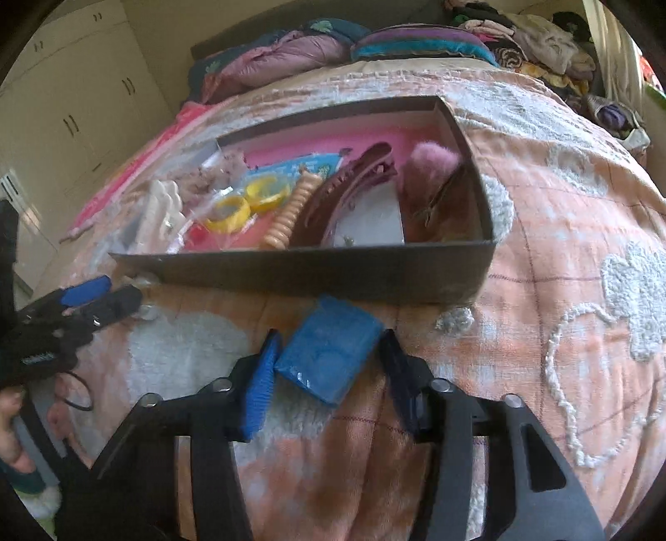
Input: What's the camera depth reading for the point at 501,179 (centimetres)? Leave out the unit.
Output: 15.1
Input: The point at 436,418 is how far from the camera (centimetres)? Leave out the unit.
Output: 6.5
Input: Estimate how far from the lens the point at 175,309 is. Use centimetres. Leave out the unit.
Output: 16.4
Input: Looking at this photo, is the point at 339,54 or the point at 453,253 farther from where the picture was taken?
Output: point at 339,54
Input: camera to the point at 513,303 distance pls
Use centimetres. Leave out the unit.
Output: 10.3
Input: I'm wondering how far the point at 501,179 is from the point at 453,253. Use centimetres. Leave out the unit.
Output: 12.3
